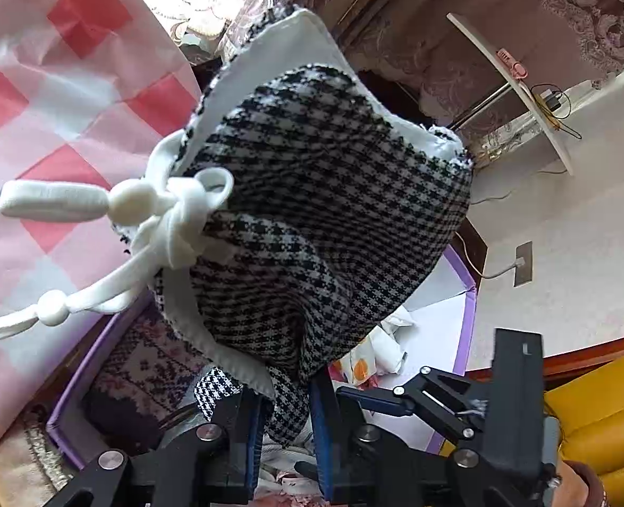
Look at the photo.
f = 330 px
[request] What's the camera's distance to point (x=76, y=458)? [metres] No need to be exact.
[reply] about 0.10 m
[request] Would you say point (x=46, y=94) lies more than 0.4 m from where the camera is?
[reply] no
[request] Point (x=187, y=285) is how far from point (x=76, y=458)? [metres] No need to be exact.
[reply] about 0.12 m
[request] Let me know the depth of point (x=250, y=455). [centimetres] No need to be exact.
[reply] about 7 cm
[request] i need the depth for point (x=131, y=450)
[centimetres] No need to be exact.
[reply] about 17 cm
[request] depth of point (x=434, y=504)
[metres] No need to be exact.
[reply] about 0.06 m
